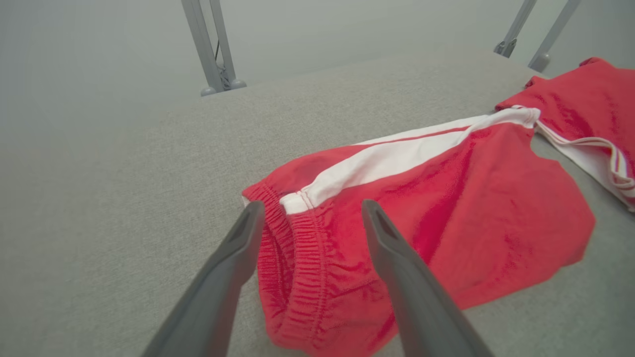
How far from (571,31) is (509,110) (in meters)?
0.835

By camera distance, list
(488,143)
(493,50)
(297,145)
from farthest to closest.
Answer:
(493,50), (297,145), (488,143)

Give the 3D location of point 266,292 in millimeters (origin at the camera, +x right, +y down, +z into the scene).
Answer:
(-31, 63, 150)

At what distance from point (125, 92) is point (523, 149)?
2.324 ft

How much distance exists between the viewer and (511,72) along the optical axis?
417 mm

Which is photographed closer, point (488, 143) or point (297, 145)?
point (488, 143)

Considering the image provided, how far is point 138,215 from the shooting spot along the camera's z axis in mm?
204

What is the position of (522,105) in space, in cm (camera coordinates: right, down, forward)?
(25.7, -10.6, 29.3)

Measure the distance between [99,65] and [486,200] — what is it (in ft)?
2.245

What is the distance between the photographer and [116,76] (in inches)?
19.47

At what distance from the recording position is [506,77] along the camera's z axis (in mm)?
400

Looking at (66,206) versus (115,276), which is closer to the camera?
(115,276)

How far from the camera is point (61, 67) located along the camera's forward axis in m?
0.441

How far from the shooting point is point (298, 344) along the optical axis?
114mm

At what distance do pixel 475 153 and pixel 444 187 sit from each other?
0.048 m

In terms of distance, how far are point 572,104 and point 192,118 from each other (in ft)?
1.497

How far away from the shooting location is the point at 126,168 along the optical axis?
24.0 centimetres

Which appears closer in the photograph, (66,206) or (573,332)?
(573,332)

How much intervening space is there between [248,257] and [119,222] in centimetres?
18.4

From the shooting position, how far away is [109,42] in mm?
450

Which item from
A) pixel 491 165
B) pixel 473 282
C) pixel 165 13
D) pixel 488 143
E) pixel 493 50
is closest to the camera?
pixel 473 282

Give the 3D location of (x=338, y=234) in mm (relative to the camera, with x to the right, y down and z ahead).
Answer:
(14, 27, 150)

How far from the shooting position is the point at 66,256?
180 millimetres
